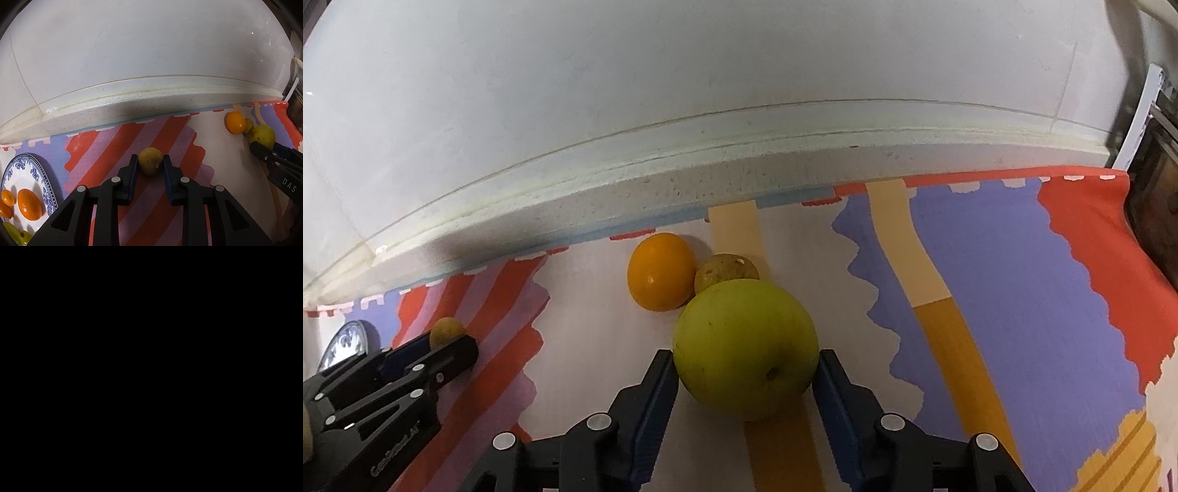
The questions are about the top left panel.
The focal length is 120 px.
Is the small brownish-green fruit seen at (150, 162) nearer to the camera than the patterned mat seen at (117, 143), or the other way round?
(1) the patterned mat
(2) the small brownish-green fruit
=> (2)
How far should the jaws open to grab the small brownish-green fruit seen at (150, 162)?
(1) 4.2 centimeters
(2) 2.4 centimeters
=> (2)
